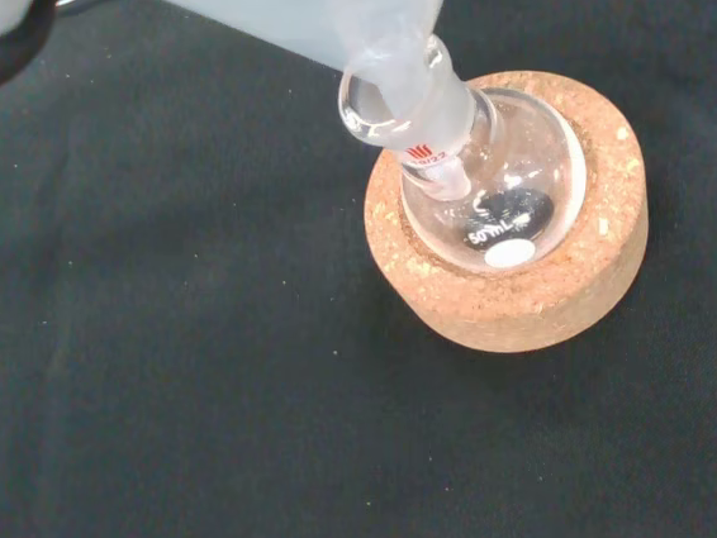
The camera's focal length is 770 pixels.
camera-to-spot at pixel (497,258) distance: 204 mm
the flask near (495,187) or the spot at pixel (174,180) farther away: the spot at pixel (174,180)
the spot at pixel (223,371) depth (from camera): 258 mm
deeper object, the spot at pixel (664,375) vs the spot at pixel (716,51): the spot at pixel (716,51)
